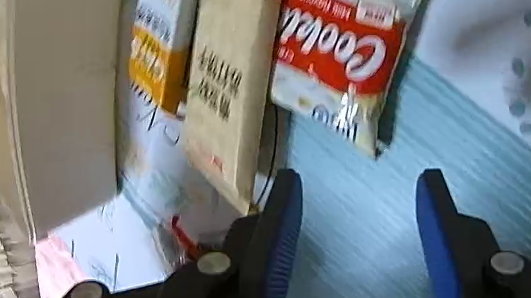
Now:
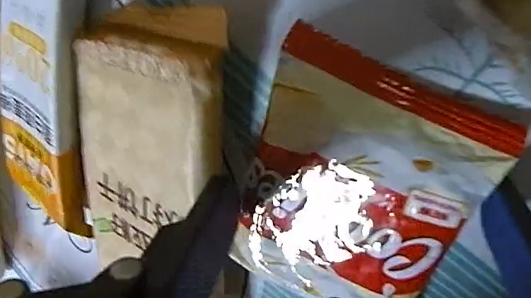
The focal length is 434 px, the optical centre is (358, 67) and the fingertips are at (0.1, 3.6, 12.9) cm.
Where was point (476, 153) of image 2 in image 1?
out of view
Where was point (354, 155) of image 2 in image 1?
out of view
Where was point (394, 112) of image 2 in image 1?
out of view
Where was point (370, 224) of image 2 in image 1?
[336, 34]
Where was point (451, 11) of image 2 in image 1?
out of view
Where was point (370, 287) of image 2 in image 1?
[339, 89]
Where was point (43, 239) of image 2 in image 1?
[145, 147]
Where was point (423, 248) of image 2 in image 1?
[371, 49]
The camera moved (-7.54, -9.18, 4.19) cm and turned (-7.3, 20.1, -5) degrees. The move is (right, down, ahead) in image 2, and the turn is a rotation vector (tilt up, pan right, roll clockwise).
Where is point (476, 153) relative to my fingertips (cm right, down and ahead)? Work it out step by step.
In image 1: out of view, so can't triangulate
Depth ~ 11.8 cm
Right of the camera ~ 3.4 cm
Down from the camera ~ 2.4 cm
Offset = (right, down, depth) - fingertips = (3.4, 2.4, 11.8) - (0.1, 3.6, 12.9) = (3.3, -1.2, -1.1) cm
Between the fingers? maybe
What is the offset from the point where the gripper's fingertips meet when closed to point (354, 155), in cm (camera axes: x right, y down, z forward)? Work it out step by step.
In image 1: out of view, so can't triangulate
Depth ~ 12.5 cm
Right of the camera = (x - centre x) * depth / focal length = (354 - 358) * 12.5 / 434 = -0.1 cm
Down from the camera = (y - centre y) * depth / focal length = (155 - 67) * 12.5 / 434 = 2.5 cm
Offset = (right, down, depth) - fingertips = (-0.1, 2.5, 12.5) - (0.1, 3.6, 12.9) = (-0.2, -1.1, -0.4) cm
Between the fingers? maybe
